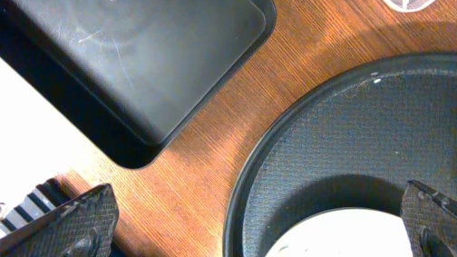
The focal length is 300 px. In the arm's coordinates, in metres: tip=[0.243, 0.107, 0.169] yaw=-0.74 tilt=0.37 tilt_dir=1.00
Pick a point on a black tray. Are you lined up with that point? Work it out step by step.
Black tray: pixel (143, 11)
Going straight down, the gripper lands at: (274, 113)
Error right in the image ≈ -0.120 m
Error up in the image ≈ 0.093 m
Image right, in the arm's axes = (cos(yaw), sin(yaw)) = (cos(-0.74), sin(-0.74)) = (0.738, -0.674)
Image up, in the arm's axes = (-sin(yaw), cos(yaw)) = (0.674, 0.738)
Move = error right · image right + error up · image up = -0.120 · (0.738, -0.674) + 0.093 · (0.674, 0.738) = (-0.026, 0.150) m
Goal = tip + move = (0.243, 0.107) + (-0.026, 0.150) = (0.217, 0.257) m
Length of the move = √((-0.026)² + 0.150²) = 0.152 m
Lined up (within 0.02 m)? 0.152 ≥ 0.02, so no
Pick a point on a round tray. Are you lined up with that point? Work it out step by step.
Round tray: pixel (435, 119)
Going straight down, the gripper lands at: (274, 113)
Error right in the image ≈ 0.145 m
Error up in the image ≈ -0.002 m
Image right, in the arm's axes = (cos(yaw), sin(yaw)) = (cos(-0.74), sin(-0.74)) = (0.738, -0.674)
Image up, in the arm's axes = (-sin(yaw), cos(yaw)) = (0.674, 0.738)
Move = error right · image right + error up · image up = 0.145 · (0.738, -0.674) + (-0.002) · (0.674, 0.738) = (0.106, -0.099) m
Goal = tip + move = (0.243, 0.107) + (0.106, -0.099) = (0.349, 0.008) m
Length of the move = √(0.106² + (-0.099)²) = 0.145 m
Lined up (within 0.02 m)? 0.145 ≥ 0.02, so no
